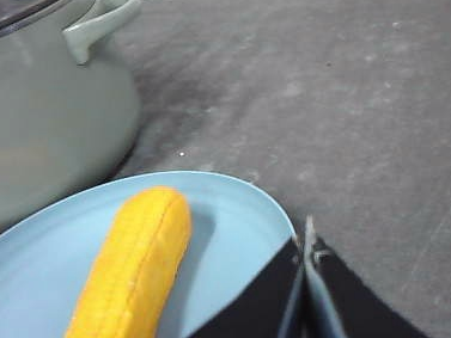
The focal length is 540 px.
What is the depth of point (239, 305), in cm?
9.3
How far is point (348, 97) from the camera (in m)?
0.459
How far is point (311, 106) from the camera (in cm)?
45.6
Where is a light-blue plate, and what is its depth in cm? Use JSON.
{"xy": [5, 307], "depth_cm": 30.6}
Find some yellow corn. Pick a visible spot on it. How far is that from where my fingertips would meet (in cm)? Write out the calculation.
Where the fingertips would meet: pixel (305, 249), depth ≈ 13.4 cm
Yellow corn: pixel (130, 281), depth ≈ 25.8 cm
Ahead = object depth - fingertip depth = 25.8 - 13.4 = 12.4 cm
Right of the fingertips ≈ -8.3 cm
Down from the fingertips ≈ 3.9 cm
Total distance = sqrt(ahead^2 + right^2 + down^2) = sqrt(12.4^2 + (-8.3)^2 + 3.9^2) = 15.4 cm
